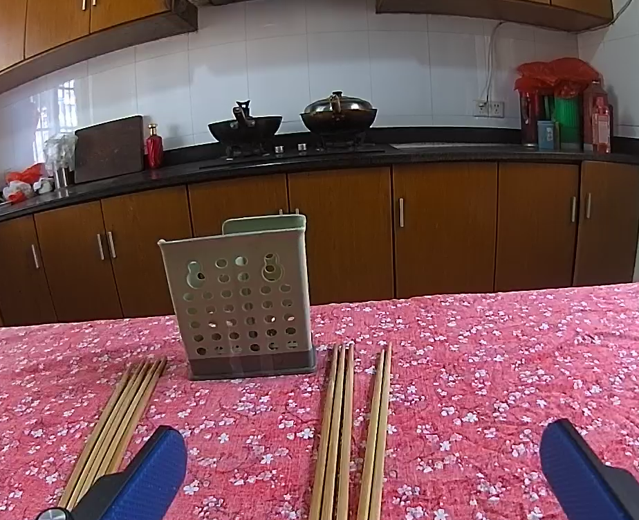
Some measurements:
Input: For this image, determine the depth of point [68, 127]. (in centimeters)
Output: 200
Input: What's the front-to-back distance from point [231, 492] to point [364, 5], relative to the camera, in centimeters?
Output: 160
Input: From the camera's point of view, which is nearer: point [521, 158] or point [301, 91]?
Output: point [521, 158]
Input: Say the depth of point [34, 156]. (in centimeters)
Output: 204
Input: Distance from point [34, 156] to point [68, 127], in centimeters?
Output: 30
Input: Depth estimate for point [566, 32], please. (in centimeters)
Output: 184
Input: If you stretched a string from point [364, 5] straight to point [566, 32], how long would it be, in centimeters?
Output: 113
